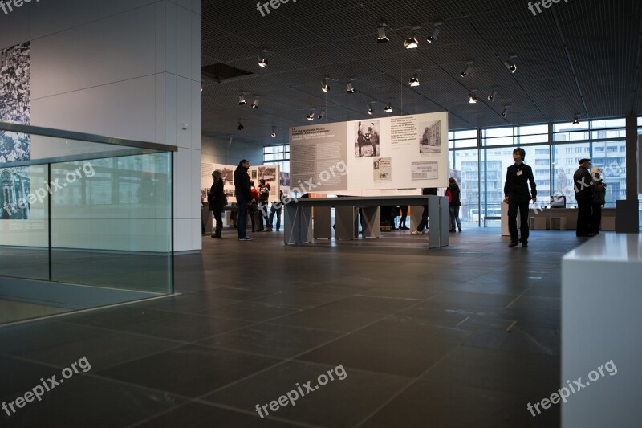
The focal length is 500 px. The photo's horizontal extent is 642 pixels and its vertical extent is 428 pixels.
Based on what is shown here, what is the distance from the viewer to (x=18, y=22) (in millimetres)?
8641

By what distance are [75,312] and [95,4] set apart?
20.3 feet

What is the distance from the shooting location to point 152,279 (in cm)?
379

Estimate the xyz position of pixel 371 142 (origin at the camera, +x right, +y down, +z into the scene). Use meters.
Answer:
(0.89, -1.25, 8.70)

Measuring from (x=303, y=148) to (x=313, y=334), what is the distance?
7.21m

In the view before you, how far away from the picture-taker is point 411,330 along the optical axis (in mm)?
2541

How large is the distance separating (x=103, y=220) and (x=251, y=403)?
2.54 meters

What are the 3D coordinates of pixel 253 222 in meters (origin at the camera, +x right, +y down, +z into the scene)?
(-2.10, 0.25, 15.59)

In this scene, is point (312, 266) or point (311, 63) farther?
point (311, 63)

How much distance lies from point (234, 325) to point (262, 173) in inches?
637

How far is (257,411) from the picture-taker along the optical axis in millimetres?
1545

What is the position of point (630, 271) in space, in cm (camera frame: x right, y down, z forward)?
(66, 12, 107)

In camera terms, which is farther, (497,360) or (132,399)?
(497,360)

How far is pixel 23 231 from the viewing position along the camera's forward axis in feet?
11.7

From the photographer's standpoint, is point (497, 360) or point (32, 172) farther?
point (32, 172)

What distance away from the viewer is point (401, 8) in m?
8.05

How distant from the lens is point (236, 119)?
1675 centimetres

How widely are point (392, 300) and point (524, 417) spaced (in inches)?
74.8

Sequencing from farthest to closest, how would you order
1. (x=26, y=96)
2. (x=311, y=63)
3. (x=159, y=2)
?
(x=311, y=63)
(x=26, y=96)
(x=159, y=2)

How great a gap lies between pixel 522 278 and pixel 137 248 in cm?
325

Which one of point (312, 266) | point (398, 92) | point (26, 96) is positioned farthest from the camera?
point (398, 92)

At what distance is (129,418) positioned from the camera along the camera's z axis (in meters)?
1.50

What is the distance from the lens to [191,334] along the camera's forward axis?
8.21ft
